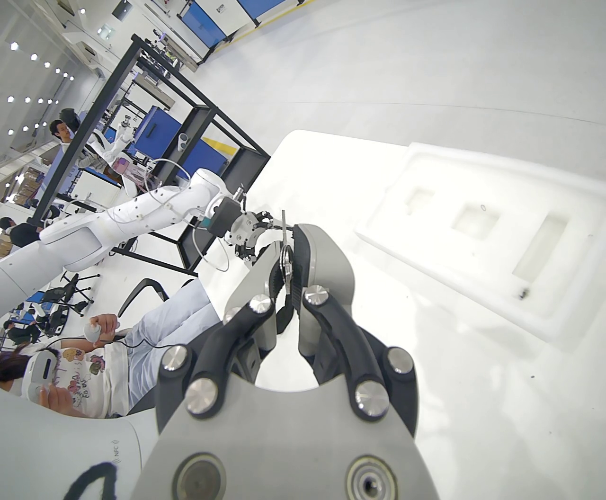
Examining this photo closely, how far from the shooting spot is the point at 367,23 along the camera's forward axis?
5.930 ft

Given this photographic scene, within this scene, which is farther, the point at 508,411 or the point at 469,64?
the point at 469,64

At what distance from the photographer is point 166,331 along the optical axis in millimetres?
868

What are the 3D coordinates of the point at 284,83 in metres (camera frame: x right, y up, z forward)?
(-0.113, 1.602, 2.250)

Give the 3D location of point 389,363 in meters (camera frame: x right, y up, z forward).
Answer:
(0.029, -0.039, 0.069)

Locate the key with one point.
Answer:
[282,222]

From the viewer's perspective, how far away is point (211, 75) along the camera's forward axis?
421.5cm

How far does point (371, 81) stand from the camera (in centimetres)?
150.6

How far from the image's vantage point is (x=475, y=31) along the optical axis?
1149 millimetres

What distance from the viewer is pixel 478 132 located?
0.961 meters

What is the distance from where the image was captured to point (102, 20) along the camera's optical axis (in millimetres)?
4061

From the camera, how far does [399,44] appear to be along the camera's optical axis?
4.820 feet

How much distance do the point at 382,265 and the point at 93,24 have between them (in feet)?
23.689

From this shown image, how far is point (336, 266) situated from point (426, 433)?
0.358 m

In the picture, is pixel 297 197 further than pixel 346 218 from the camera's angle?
Yes

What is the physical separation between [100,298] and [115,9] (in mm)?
5665

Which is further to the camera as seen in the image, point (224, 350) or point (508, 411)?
point (508, 411)

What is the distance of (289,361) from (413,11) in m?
2.390
